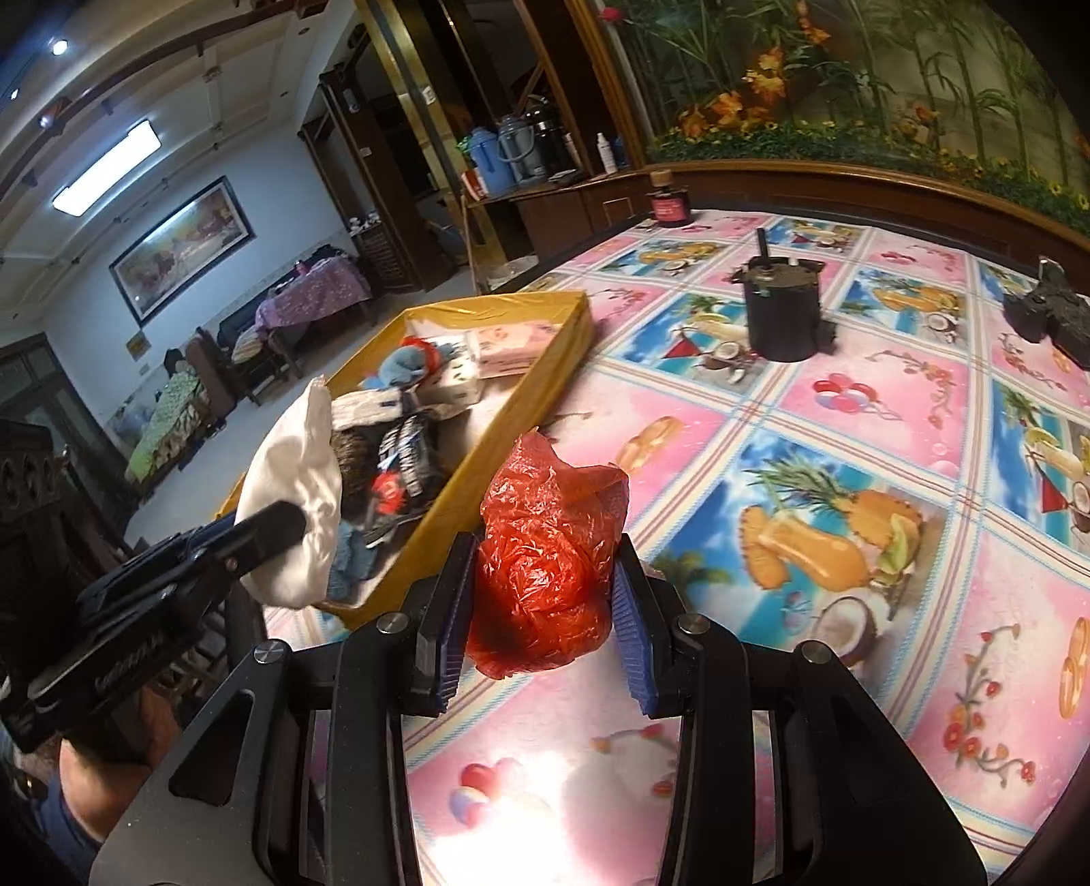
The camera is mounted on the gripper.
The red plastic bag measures 35 mm across.
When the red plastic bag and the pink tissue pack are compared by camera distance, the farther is the pink tissue pack.
